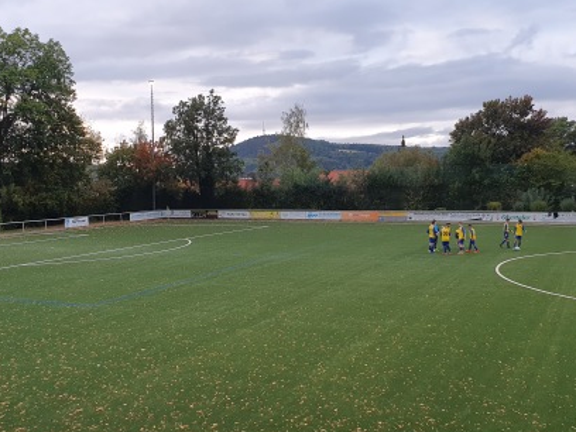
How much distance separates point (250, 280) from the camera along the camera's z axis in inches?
735

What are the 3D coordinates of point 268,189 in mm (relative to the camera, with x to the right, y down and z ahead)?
(-1896, -2597, 56448)

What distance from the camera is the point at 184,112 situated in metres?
55.2

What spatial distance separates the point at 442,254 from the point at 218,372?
56.4 ft

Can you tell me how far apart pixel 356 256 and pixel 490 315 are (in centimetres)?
1165

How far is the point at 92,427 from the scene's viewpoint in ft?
24.6

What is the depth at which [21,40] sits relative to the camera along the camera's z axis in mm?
42699

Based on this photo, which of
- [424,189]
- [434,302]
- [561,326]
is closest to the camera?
[561,326]

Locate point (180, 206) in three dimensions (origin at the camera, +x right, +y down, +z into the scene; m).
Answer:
(-10.93, -0.91, 57.28)

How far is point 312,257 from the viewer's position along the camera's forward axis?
24.3 meters

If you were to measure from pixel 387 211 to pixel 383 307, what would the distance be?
36016mm

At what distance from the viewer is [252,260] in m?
23.6

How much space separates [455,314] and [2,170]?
135 feet

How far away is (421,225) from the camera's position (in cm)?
4247

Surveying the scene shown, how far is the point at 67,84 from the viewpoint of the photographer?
152 feet

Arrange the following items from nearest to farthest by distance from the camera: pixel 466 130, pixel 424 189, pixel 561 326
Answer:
pixel 561 326 < pixel 424 189 < pixel 466 130

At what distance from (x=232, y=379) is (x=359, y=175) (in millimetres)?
45461

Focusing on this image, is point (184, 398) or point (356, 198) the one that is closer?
point (184, 398)

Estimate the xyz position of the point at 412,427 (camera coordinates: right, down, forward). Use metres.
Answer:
(1.62, 2.74, 7.26)

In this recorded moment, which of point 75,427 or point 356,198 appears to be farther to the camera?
point 356,198

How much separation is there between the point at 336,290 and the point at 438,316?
4.14 m

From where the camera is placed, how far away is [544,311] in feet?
44.2
